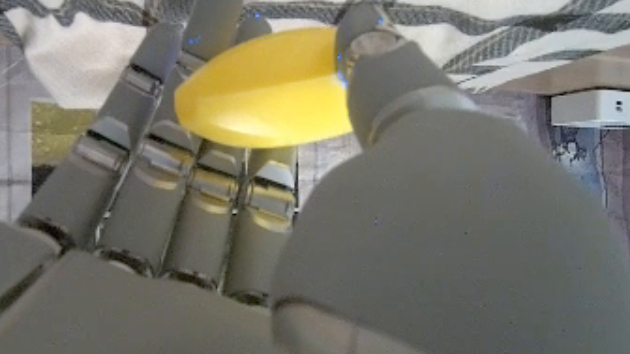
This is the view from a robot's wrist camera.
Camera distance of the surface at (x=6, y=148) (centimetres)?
about 41.6 cm
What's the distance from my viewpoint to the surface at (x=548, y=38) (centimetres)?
about 45.0 cm
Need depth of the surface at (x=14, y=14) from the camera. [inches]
about 11.3 in
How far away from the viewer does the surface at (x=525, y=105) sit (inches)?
about 30.6 in
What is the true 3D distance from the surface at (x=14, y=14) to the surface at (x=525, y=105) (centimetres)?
about 74.9 cm
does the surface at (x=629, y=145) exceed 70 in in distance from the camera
nope
